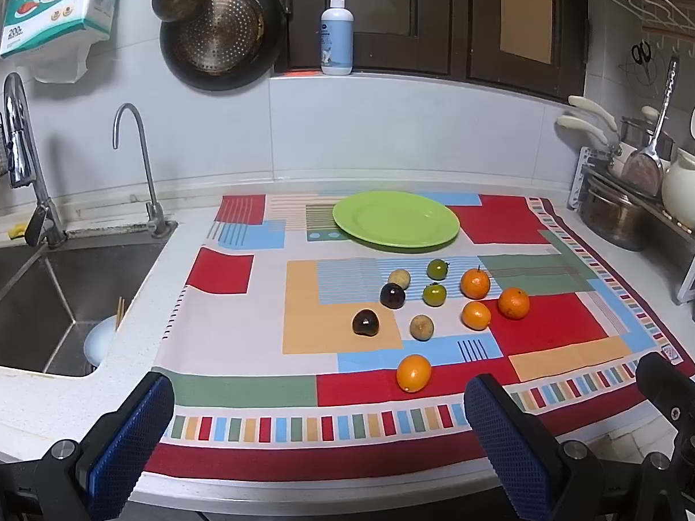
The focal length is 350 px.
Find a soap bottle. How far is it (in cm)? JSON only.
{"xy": [337, 20], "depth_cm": 50.4}
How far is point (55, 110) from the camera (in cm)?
53.2
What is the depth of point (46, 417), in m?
0.26
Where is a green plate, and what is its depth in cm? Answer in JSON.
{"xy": [385, 219], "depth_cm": 60.6}
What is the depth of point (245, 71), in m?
0.52
